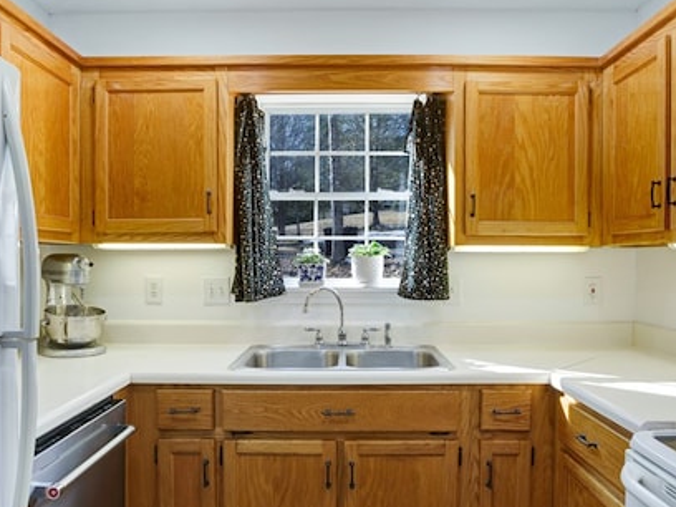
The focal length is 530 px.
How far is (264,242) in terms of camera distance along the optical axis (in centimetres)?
232

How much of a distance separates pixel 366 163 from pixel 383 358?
956mm

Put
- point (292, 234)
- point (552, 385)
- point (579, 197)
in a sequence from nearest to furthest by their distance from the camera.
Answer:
point (552, 385) → point (579, 197) → point (292, 234)

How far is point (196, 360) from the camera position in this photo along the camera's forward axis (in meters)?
2.03

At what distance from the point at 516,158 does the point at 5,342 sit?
1.83 m

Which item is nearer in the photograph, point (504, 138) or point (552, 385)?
point (552, 385)

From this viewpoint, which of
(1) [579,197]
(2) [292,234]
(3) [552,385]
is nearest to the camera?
(3) [552,385]

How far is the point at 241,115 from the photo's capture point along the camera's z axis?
2.29 m

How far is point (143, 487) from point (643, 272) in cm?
222

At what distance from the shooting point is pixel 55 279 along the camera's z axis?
209 cm

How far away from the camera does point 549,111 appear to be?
2126 mm

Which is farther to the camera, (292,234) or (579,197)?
(292,234)

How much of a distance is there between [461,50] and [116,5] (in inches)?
60.1

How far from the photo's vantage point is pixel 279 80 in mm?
2171

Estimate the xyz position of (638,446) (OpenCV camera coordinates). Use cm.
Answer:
(66, 42, 113)

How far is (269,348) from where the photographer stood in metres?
2.32

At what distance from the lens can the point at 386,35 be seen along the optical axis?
2412mm

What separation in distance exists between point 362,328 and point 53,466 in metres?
1.36

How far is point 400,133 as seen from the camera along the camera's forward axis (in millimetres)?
2621

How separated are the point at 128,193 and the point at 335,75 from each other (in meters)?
0.95

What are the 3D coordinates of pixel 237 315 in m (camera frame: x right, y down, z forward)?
(-0.45, 0.28, 2.41)

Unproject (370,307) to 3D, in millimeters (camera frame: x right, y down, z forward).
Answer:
(147, 247, 2409)

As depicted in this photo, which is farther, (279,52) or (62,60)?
(279,52)
